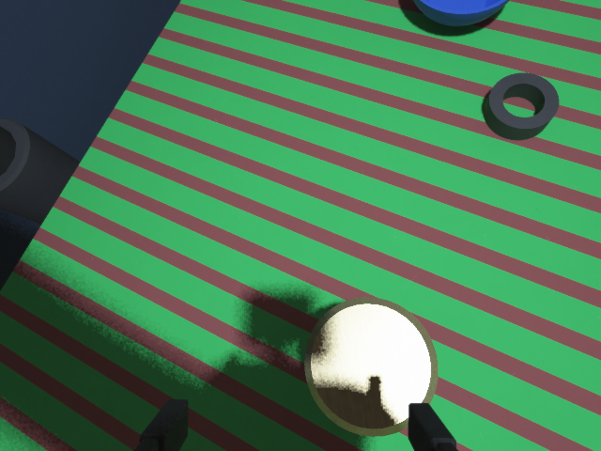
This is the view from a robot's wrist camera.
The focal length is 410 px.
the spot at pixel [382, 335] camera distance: 20.2 cm
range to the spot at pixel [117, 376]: 34.4 cm
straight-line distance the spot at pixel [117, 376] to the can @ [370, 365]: 24.6 cm
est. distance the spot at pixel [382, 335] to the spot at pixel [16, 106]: 60.3 cm
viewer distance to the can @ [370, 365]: 19.9 cm
